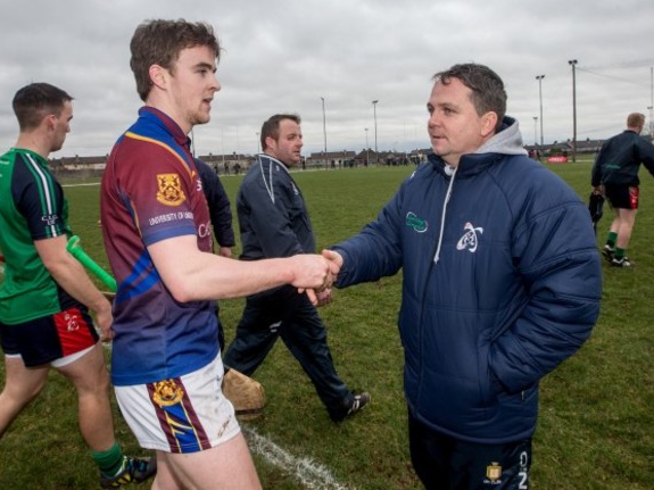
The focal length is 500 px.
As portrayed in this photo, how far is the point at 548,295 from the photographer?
199 cm

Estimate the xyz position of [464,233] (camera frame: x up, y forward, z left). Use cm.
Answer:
(5, 222, -61)

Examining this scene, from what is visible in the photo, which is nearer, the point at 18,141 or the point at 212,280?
the point at 212,280

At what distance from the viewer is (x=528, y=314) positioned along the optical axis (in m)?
2.07

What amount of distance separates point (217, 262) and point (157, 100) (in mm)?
776

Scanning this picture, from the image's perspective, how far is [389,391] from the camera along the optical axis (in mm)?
4736

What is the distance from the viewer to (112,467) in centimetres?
348

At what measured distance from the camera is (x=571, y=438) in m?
3.85

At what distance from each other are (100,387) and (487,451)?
2.48m

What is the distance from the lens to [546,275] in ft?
6.65

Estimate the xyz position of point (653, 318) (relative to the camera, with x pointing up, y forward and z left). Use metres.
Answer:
(-0.92, 6.16, -4.06)

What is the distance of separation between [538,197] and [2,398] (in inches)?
132

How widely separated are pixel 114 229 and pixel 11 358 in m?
1.83

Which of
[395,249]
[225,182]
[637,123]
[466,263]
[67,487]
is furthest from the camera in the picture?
[225,182]

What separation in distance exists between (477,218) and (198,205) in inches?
47.2

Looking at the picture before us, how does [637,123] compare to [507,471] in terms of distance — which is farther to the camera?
[637,123]

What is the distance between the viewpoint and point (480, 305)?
2167 millimetres

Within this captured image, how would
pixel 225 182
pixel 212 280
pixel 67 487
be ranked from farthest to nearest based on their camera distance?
pixel 225 182
pixel 67 487
pixel 212 280

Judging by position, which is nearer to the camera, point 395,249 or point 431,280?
point 431,280

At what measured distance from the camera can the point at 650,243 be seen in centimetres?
1029

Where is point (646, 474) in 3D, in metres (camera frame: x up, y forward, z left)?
(-1.58, 3.40, -2.19)

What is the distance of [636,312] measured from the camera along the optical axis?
6.44 metres

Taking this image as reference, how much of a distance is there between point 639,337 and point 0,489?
629 cm
